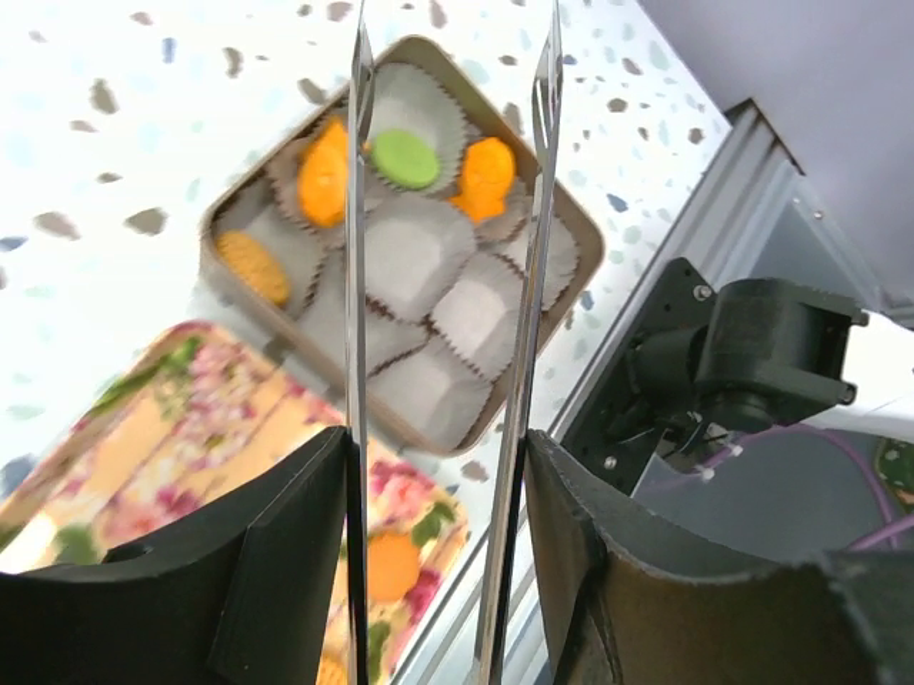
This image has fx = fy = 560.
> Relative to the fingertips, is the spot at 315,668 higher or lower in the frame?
In the frame, the spot at 315,668 appears lower than the fingertips.
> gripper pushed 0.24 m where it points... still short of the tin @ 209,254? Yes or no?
no
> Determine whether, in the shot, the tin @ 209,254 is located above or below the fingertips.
The tin @ 209,254 appears above the fingertips in the shot.
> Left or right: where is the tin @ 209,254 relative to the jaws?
Left, I think.
